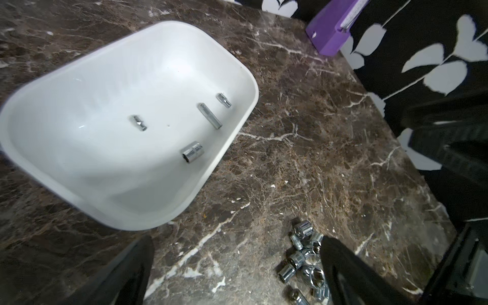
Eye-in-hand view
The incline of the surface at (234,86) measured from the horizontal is 83°.
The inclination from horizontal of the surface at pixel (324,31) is 84°.
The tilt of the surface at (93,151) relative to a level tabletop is 4°.
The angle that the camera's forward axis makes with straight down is 34°.
